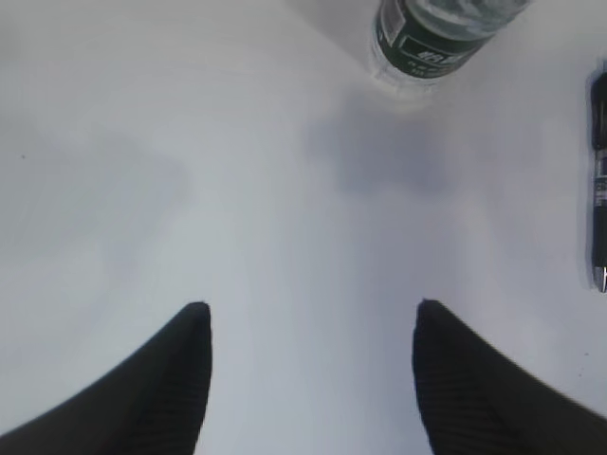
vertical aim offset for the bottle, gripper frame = 0.070 m up
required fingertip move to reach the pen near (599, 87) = 0.175 m to the right, 0.041 m up, 0.192 m forward
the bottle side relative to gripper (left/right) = Right
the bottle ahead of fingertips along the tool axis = 0.124 m
